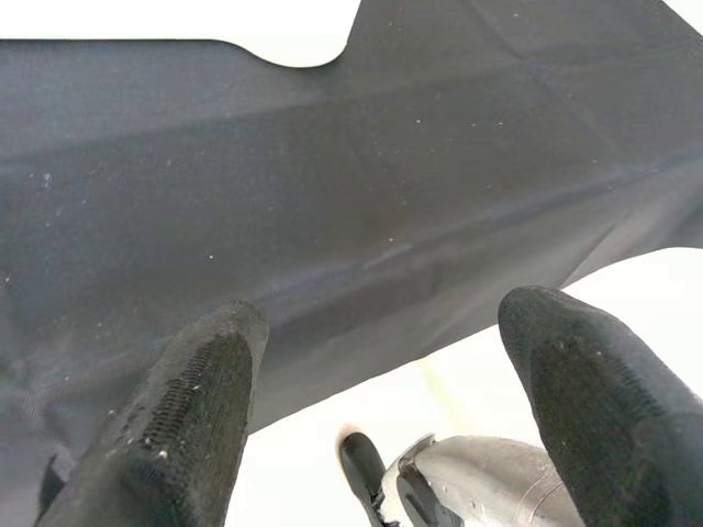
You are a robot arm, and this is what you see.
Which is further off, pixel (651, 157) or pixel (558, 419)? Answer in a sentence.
Between pixel (651, 157) and pixel (558, 419), the object deeper in the scene is pixel (651, 157).
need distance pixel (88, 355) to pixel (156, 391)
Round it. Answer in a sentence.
The real-world distance between pixel (88, 355) and pixel (156, 391) is approximately 6 inches.
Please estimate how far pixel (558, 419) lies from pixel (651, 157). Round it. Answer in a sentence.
The segment joining pixel (558, 419) and pixel (651, 157) has a length of 13 inches.
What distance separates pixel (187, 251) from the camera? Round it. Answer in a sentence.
Measured from the camera, pixel (187, 251) is 9 inches away.
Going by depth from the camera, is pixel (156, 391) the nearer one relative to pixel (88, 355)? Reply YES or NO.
YES
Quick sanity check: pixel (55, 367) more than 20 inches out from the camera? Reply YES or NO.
NO
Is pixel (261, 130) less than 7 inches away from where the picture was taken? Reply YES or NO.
NO
